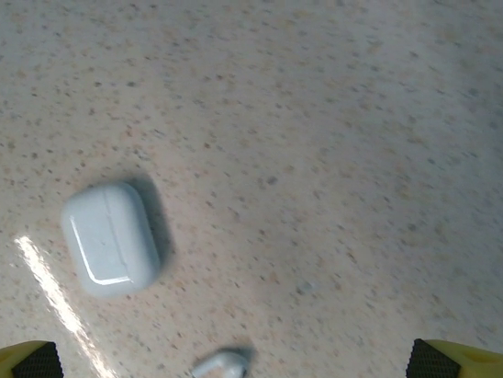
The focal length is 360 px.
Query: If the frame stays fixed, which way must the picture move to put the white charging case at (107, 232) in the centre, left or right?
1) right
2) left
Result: 1
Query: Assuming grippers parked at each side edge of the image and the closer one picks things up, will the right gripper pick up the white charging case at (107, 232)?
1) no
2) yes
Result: 1
